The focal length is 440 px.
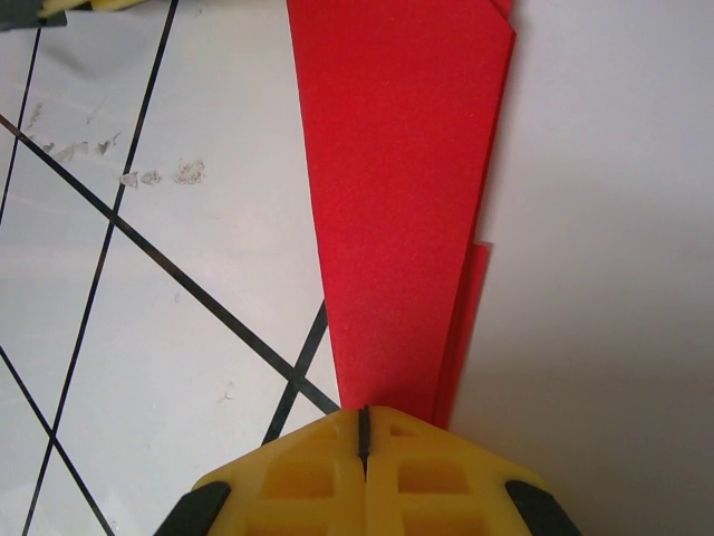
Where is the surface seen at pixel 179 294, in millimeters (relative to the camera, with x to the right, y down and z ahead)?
(-55, 7, 137)

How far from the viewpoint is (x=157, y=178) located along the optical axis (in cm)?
14.4

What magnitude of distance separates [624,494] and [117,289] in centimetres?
15.8

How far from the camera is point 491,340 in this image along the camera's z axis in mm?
83

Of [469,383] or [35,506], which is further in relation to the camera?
[35,506]

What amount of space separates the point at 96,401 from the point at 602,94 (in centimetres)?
18.3

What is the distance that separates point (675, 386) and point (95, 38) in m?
0.211

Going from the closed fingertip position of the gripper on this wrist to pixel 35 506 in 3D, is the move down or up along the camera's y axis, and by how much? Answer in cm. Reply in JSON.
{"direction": "down", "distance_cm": 6.8}

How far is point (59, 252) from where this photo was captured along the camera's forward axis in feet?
0.598

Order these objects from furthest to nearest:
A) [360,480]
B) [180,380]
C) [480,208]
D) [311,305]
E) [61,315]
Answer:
[61,315], [180,380], [311,305], [480,208], [360,480]

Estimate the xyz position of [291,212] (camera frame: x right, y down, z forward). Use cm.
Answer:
(-1.6, -1.5, 11.1)

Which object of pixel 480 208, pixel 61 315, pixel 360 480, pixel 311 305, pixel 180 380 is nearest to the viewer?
pixel 360 480

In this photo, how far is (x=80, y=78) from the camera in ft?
0.573

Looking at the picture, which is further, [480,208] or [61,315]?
[61,315]

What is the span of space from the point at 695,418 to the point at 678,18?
0.201 ft

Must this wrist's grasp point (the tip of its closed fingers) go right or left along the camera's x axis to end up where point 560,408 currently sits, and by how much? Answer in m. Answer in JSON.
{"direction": "right", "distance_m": 0.033}

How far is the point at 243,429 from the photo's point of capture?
12.0 cm

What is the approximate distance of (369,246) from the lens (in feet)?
0.315

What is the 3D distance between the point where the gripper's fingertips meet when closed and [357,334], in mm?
21

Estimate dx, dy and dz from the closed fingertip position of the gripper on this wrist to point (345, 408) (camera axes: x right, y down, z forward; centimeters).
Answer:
(-0.4, -0.7, -0.4)

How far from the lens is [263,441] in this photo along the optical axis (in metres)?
0.116

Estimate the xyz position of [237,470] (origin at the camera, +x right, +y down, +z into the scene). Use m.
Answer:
(-0.018, 0.030, 0.067)

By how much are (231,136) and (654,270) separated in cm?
10.6

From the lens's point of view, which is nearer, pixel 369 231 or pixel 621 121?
pixel 621 121

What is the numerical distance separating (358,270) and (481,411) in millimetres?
38

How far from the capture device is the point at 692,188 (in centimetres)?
6.6

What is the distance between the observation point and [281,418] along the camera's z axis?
11.2 centimetres
